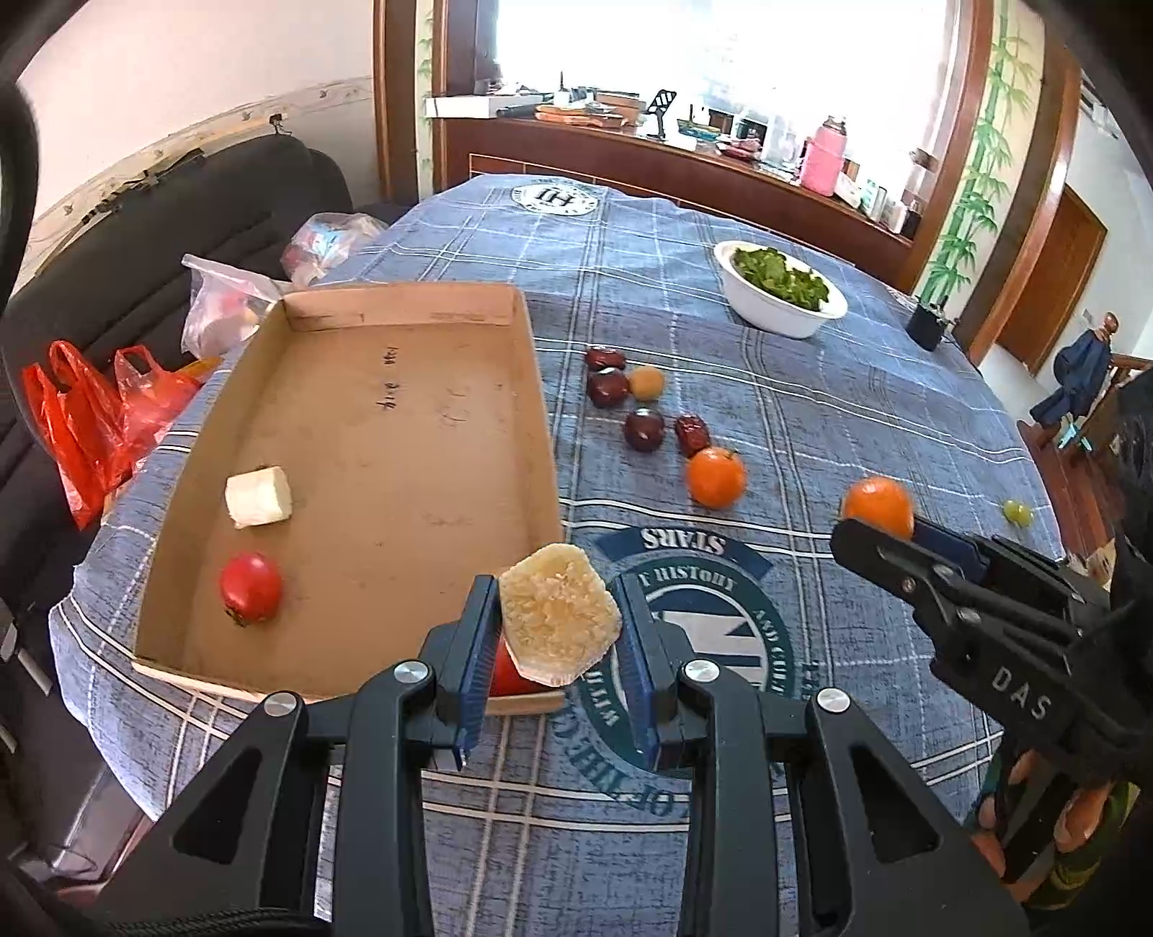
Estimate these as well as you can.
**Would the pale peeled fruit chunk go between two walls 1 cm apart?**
no

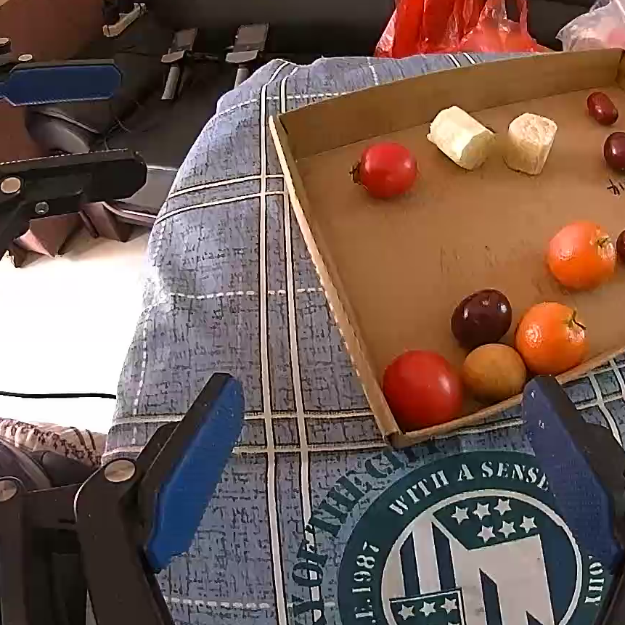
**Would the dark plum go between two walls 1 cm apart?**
no

